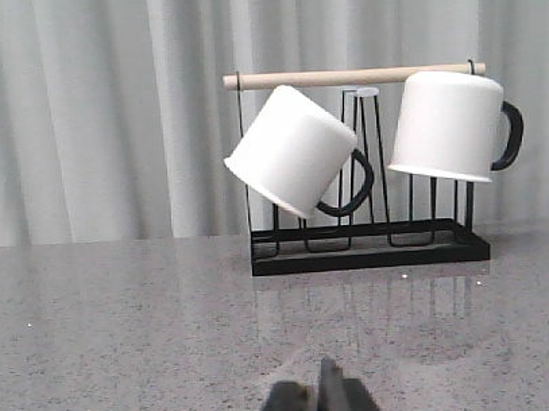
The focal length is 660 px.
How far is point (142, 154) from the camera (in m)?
0.768
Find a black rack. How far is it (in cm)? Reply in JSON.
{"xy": [370, 239], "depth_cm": 72.6}
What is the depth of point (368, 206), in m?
0.744
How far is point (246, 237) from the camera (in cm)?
76.6
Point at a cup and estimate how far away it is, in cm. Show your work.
Position in the image: (294, 148)
Edge pixels: (277, 204), (338, 118)
Size in the image = sqrt((338 - 277)^2 + (204 - 118)^2) = 105 px
Real size: about 8.8 cm
Distance = focal length * real size / size in the image = 660 * 8.8 / 105 = 55.3 cm
